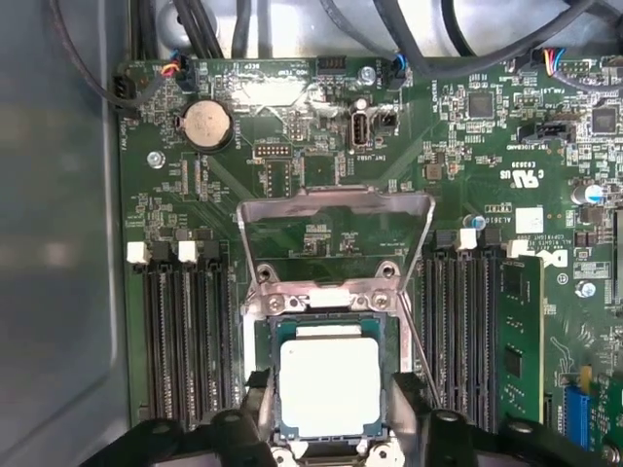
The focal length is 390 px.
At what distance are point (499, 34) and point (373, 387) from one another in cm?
18.0

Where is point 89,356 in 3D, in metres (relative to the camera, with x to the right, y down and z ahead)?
(-0.086, 0.046, 0.148)

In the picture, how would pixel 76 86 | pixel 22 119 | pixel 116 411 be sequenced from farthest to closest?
pixel 116 411 > pixel 76 86 > pixel 22 119

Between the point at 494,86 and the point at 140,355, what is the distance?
0.665ft

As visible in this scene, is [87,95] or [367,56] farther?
[367,56]

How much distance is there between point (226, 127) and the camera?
16.6cm

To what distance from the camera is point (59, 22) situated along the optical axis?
129mm

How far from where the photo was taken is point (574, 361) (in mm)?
181

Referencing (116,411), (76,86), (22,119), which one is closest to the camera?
(22,119)

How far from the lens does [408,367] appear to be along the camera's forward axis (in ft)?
0.581

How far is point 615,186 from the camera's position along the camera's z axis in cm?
17.8

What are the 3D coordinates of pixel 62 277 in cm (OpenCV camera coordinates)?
(-8.6, 1.4, 13.2)

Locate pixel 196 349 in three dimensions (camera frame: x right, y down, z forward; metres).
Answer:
(-0.052, 0.050, 0.173)

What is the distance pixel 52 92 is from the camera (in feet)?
0.420

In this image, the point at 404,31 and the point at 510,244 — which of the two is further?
the point at 510,244

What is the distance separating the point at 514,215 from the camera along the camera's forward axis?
0.178 metres

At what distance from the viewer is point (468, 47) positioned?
0.578 ft

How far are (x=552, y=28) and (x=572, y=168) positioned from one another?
62 millimetres

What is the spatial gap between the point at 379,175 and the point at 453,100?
0.048m

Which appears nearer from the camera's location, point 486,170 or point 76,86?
point 76,86

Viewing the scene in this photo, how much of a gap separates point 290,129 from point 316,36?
0.051 meters

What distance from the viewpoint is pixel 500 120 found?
176mm

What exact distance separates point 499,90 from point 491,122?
1.5 cm
